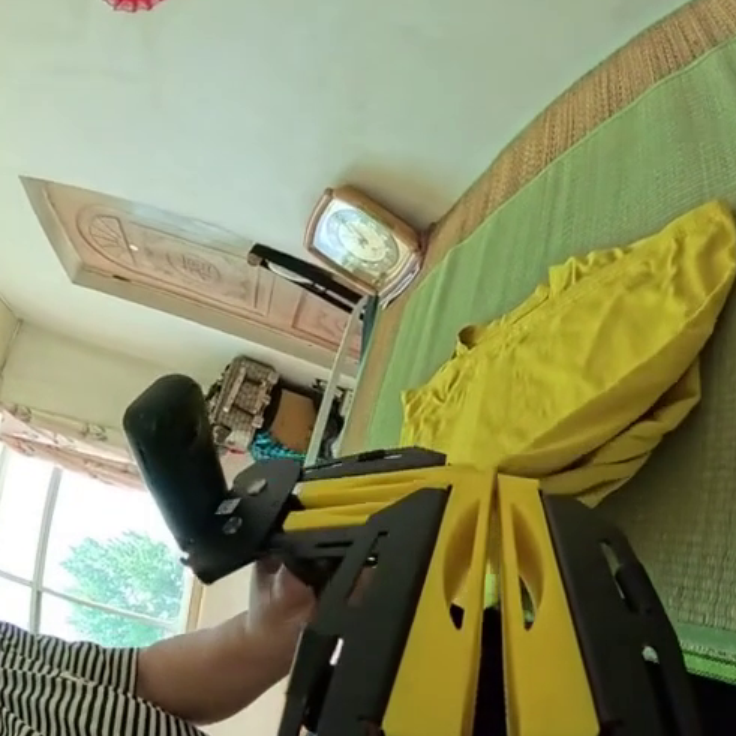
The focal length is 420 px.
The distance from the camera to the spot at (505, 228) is 755 mm.
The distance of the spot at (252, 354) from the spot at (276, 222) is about 1293 mm.
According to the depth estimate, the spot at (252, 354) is 2652 mm from the camera.
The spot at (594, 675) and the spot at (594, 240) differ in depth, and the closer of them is the spot at (594, 675).
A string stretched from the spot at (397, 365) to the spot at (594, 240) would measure 664 mm.
